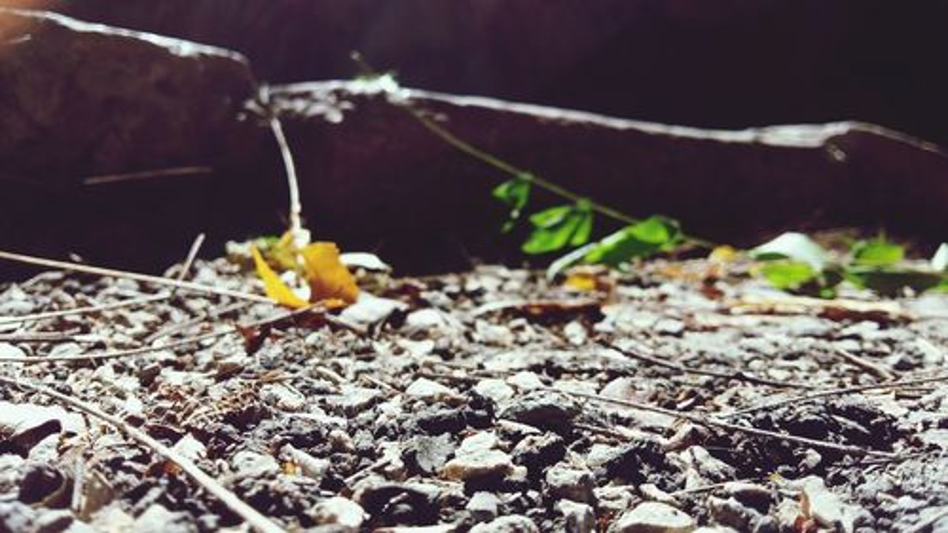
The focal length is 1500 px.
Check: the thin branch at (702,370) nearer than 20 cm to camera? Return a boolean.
False
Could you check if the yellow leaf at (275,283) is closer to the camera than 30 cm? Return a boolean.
False
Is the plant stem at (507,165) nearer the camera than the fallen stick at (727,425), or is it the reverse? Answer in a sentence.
The fallen stick is closer to the camera.
